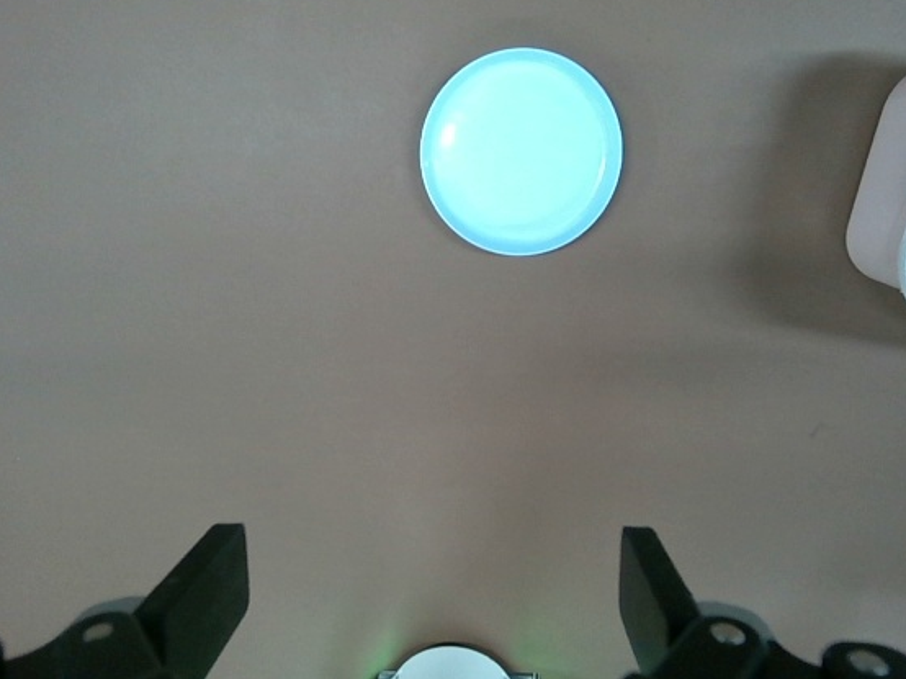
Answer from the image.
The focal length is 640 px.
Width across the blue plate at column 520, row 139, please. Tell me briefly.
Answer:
Roughly 0.186 m.
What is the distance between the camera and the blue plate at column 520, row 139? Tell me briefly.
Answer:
0.591 m or so.
